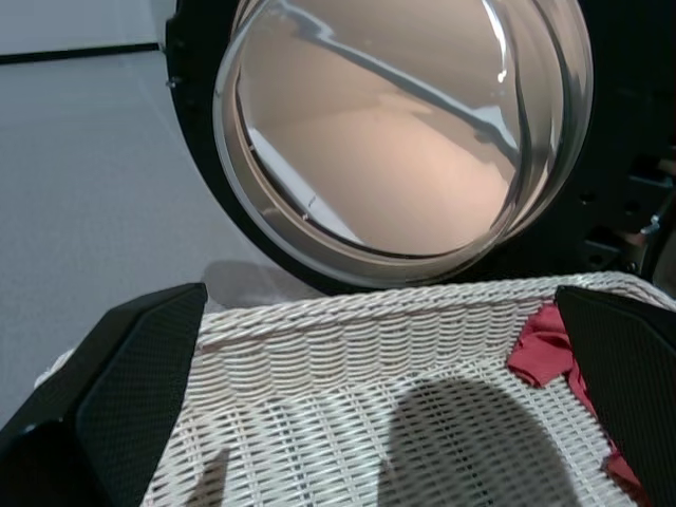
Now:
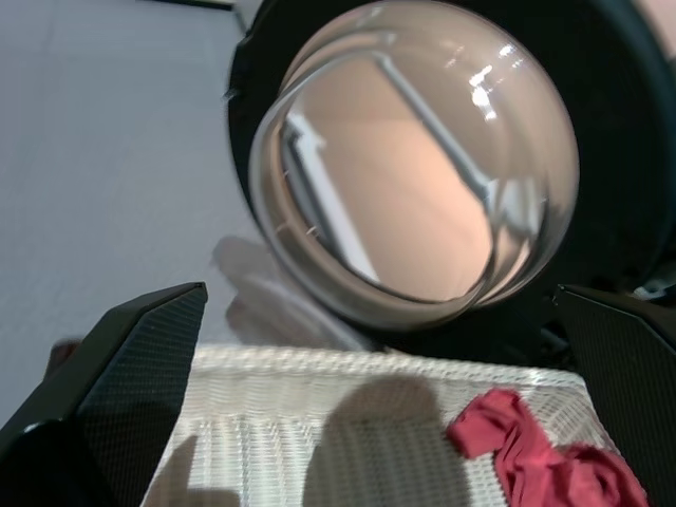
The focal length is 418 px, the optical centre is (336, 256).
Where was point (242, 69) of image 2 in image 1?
[182, 42]
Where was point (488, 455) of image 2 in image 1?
[558, 379]
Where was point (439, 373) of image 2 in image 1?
[481, 296]
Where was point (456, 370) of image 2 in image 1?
[498, 290]
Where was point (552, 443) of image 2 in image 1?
hidden
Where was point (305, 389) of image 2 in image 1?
[338, 347]
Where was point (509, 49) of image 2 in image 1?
out of view
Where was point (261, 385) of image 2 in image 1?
[286, 351]
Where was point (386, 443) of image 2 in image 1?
[443, 392]
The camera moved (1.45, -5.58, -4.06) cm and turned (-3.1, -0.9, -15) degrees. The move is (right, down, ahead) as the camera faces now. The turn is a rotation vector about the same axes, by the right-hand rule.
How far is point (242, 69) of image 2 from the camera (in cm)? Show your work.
Same point in image 1: (182, 42)
Lens distortion: small
Corrected for the turn = (182, 42) rotated by (3.1, 0.9, 15) degrees = (250, -19)
Disparity in y = -19 - 69 = -88 px
Pixels from centre = -19 - 256 = -275 px
Depth = (focal length × move down - pixels from centre × move ahead) / disparity = (418 × (-5.58) - (-275) × (-4.06)) / (-88) = (-2332.44 - 1116.5) / (-88) = -3448.94 / (-88) = 39.2 cm
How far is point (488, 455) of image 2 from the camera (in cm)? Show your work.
Same point in image 1: (558, 379)
Lens distortion: small
Corrected for the turn = (558, 379) rotated by (3.1, 0.9, 15) degrees = (526, 409)
Disparity in y = 409 - 455 = -46 px
Pixels from centre = 409 - 256 = 153 px
Depth = (focal length × move down - pixels from centre × move ahead) / disparity = (418 × (-5.58) - 153 × (-4.06)) / (-46) = (-2332.44 - (-621.18)) / (-46) = -1711.26 / (-46) = 37.2 cm
